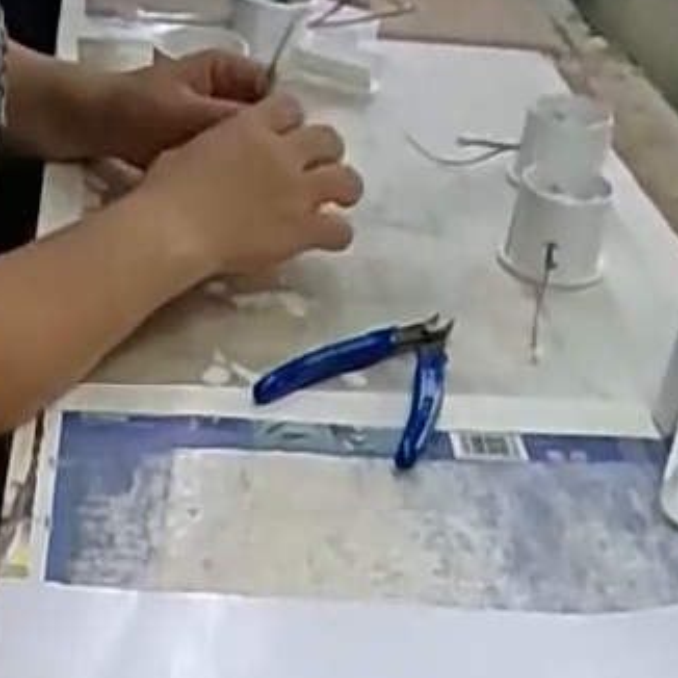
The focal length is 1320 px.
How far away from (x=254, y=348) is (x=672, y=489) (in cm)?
19.5

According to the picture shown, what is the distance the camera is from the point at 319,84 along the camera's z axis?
0.92m

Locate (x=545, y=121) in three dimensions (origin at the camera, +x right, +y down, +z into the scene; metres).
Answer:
(0.126, -0.133, 0.814)

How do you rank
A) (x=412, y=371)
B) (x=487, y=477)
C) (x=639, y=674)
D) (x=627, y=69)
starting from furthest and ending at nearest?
(x=627, y=69) > (x=412, y=371) > (x=487, y=477) > (x=639, y=674)

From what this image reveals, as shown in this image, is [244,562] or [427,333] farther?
[427,333]

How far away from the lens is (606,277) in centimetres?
72.8

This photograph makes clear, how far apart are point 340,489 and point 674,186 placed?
1.333 feet

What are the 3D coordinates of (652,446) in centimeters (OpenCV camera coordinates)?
(14.1, 4.8, 61.9)

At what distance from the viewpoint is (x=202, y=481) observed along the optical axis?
21.24 inches

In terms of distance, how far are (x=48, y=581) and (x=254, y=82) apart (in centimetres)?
34.6

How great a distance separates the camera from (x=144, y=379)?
0.60 metres

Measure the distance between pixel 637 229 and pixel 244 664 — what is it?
38.1 cm

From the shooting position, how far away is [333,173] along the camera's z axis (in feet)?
2.19

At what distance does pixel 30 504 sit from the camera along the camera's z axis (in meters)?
0.52

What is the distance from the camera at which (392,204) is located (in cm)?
75.9

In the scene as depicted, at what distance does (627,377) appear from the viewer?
0.65 m

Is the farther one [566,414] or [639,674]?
[566,414]

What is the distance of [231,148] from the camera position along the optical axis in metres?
0.65

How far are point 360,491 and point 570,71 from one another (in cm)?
55.8

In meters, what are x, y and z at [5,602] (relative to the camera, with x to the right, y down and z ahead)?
(-0.119, 0.094, 0.473)

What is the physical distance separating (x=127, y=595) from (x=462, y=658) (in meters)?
0.12

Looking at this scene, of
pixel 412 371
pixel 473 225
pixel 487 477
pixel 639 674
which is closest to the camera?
pixel 639 674
